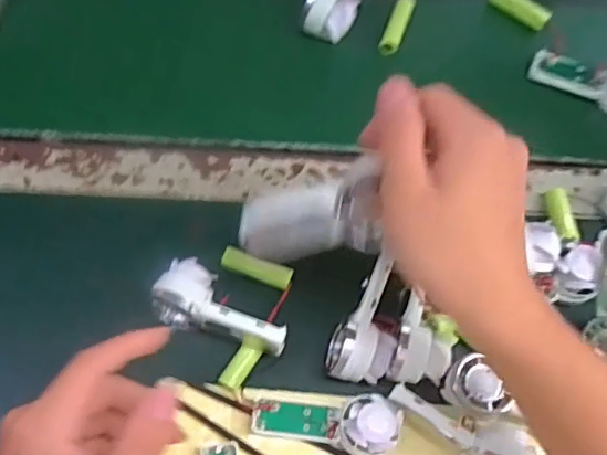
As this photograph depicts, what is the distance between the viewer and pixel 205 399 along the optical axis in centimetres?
39.2

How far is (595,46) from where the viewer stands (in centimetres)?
75.7

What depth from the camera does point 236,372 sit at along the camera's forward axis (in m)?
0.398

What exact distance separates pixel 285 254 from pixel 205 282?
79mm

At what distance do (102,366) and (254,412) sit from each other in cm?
12.7

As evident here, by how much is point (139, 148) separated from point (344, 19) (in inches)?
7.57

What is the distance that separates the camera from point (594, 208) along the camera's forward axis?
491 millimetres

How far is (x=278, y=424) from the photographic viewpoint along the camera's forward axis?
0.386 meters

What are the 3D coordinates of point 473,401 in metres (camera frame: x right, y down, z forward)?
(0.103, 0.110, 0.387)

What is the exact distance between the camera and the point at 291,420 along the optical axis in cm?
38.8

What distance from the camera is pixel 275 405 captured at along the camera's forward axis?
389 mm

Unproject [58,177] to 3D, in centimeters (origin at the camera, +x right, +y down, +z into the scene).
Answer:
(-18.5, -3.6, 45.2)

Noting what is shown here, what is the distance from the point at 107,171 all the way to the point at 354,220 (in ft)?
0.707

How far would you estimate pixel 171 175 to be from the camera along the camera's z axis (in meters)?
0.467

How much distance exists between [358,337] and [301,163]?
0.154 m

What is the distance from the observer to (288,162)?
0.483 meters

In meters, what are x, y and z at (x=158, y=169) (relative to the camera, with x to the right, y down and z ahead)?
(-0.112, -0.041, 0.467)
